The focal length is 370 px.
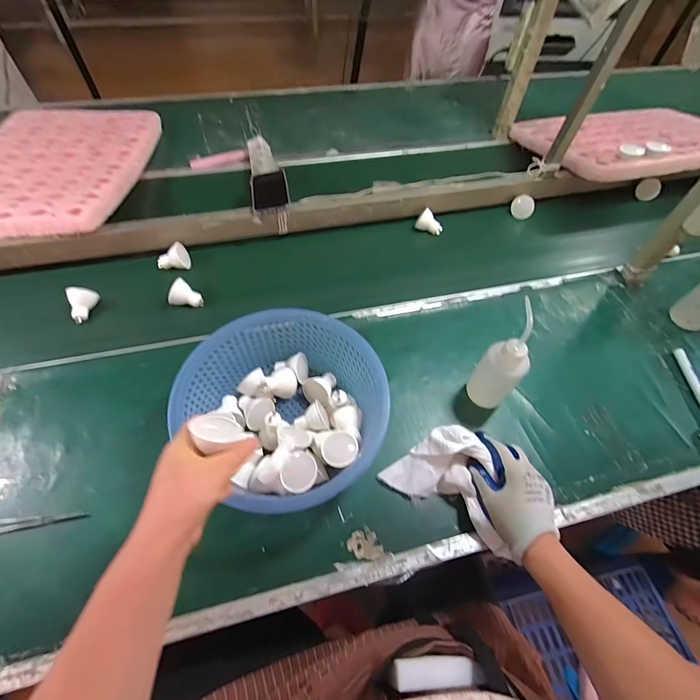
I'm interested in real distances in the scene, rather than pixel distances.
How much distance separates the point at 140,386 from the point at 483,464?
52.5 cm

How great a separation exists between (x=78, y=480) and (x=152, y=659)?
12.49 inches

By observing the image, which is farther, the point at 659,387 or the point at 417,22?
the point at 417,22

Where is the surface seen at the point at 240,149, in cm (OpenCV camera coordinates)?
(-28.3, -52.0, 96.8)

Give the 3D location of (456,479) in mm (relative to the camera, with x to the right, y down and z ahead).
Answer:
(143, 173, 499)

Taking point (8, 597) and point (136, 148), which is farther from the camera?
point (136, 148)

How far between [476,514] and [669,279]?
71.8cm

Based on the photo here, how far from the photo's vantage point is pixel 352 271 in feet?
2.970

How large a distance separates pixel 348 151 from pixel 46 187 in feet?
2.244

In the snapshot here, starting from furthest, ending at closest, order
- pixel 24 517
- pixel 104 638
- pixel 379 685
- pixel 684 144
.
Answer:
1. pixel 684 144
2. pixel 24 517
3. pixel 379 685
4. pixel 104 638

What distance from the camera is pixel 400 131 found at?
104.0 centimetres

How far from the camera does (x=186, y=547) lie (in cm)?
31.6

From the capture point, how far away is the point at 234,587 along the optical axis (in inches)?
17.47

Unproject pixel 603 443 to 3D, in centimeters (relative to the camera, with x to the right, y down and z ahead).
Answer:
(39.1, 14.4, 57.4)

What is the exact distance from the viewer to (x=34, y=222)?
670mm

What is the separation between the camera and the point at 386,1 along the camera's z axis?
1661mm

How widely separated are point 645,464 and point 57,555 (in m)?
0.810

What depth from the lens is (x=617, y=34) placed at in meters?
0.644

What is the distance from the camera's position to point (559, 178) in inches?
34.72

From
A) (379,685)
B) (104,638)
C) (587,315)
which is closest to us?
(104,638)

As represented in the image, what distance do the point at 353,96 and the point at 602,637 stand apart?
1369 millimetres

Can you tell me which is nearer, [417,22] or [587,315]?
[587,315]

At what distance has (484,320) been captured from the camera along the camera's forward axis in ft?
2.244
